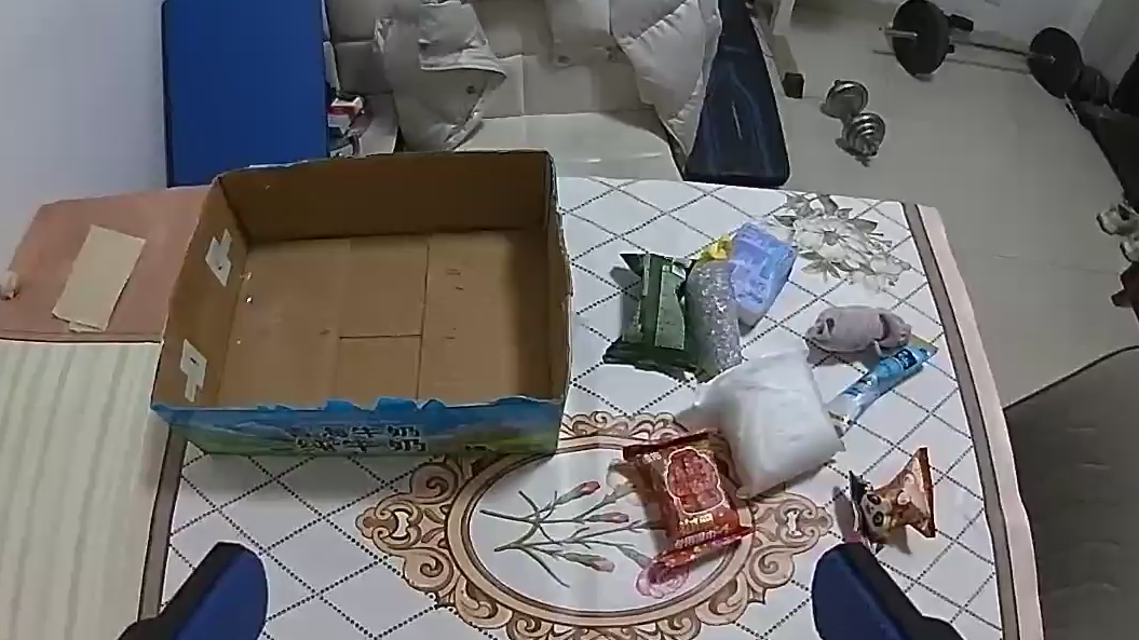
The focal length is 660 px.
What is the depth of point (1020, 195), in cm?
168.7
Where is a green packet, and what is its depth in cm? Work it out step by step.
Location: (655, 334)
Endpoints: (648, 369), (670, 259)
Apparent span = sqrt((670 - 648)^2 + (369 - 259)^2) = 112 px
Real span ≈ 10.0 cm
Depth = focal length * real span / apparent span = 660 * 10.0 / 112 = 58.9 cm
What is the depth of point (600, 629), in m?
0.476
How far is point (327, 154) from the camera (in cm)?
103.4
